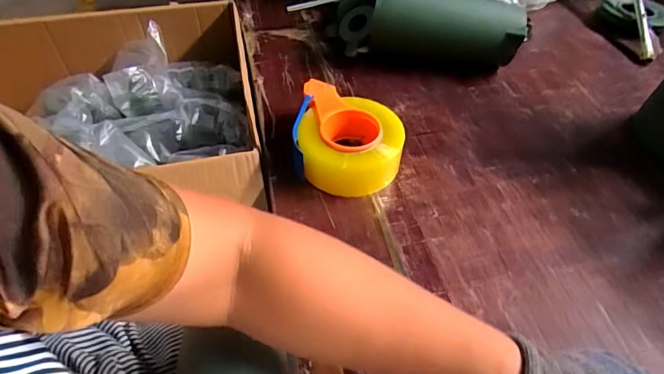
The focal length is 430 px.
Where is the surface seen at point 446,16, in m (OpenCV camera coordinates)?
(0.181, -0.270, 0.687)

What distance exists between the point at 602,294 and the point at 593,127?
302mm

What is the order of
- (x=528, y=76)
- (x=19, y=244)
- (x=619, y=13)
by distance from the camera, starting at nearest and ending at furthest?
(x=19, y=244), (x=528, y=76), (x=619, y=13)

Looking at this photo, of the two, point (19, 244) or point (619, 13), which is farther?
point (619, 13)

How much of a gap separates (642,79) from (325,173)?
59.2cm

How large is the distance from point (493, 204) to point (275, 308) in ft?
1.20

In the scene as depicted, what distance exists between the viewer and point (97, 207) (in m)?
0.21

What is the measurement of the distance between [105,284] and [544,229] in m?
0.48

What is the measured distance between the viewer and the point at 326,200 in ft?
1.80

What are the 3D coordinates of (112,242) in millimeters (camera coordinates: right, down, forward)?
(-109, 27, 215)

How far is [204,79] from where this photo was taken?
0.86 m

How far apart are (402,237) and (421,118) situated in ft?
0.76

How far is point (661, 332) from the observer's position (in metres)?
0.44

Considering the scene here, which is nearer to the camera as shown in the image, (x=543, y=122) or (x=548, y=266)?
(x=548, y=266)

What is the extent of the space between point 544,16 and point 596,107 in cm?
28.7

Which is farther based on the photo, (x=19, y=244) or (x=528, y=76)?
(x=528, y=76)

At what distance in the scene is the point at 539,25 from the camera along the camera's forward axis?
0.86 m

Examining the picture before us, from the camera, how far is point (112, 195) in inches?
8.68

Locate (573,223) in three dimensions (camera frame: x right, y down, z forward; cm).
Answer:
(29.6, 4.4, 53.3)

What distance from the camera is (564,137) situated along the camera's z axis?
636 mm

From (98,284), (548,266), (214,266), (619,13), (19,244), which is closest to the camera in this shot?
(19,244)

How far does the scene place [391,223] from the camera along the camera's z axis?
0.53 metres

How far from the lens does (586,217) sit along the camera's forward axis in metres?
0.54
